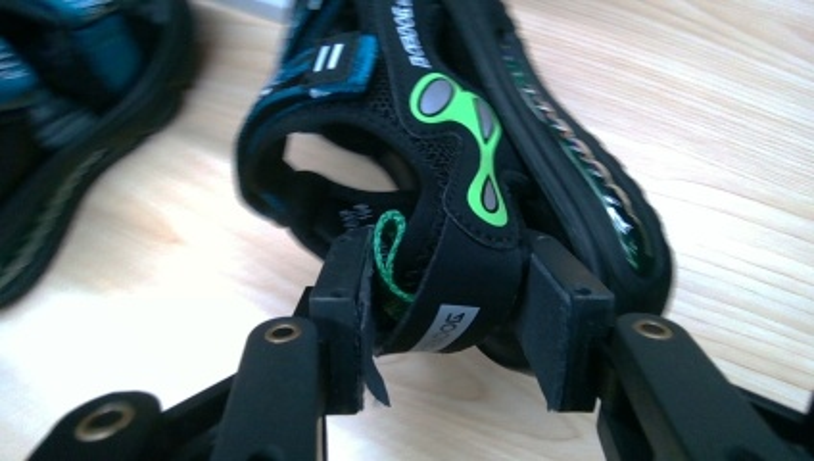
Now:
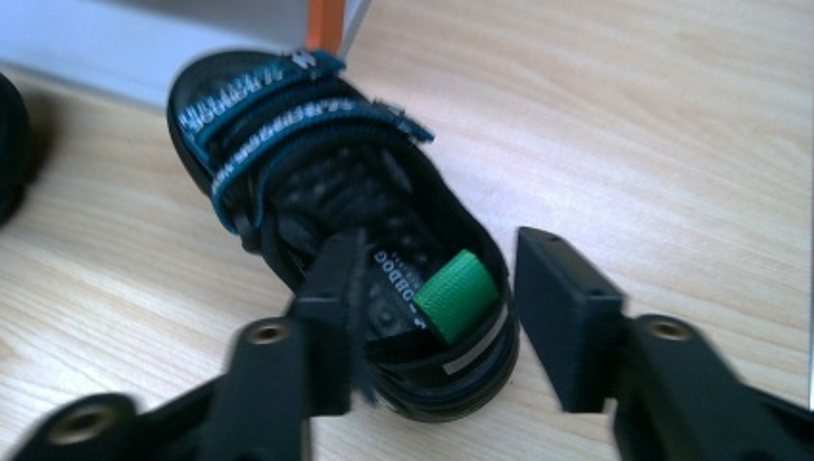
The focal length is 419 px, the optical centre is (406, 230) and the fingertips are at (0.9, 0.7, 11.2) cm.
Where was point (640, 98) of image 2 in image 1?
[808, 33]
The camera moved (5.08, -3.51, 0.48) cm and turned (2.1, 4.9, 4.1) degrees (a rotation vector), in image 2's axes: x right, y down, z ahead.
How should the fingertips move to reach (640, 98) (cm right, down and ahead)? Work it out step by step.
In image 1: (808, 33)
Lens distortion: small
Corrected for the turn = (808, 33) rotated by (-2.1, -4.9, -4.1) degrees = (726, 40)
Parallax in x = 726 - 640 = 86 px
Pixels from centre = 726 - 406 = 320 px
Depth = (focal length · move right - pixels from centre · move ahead) / parallax = (419 · 5.08 - 320 · 0.48) / 86 = (2128.52 - 153.6) / 86 = 1974.92 / 86 = 23.0 cm
Right of the camera ≈ 13.0 cm
Down from the camera ≈ -7.3 cm
From the fingertips = (right, down, depth) - fingertips = (13.0, -7.3, 23.0) - (0.9, 0.7, 11.2) = (12.1, -8.0, 11.8) cm
Would the fingertips close on that exact spot? no
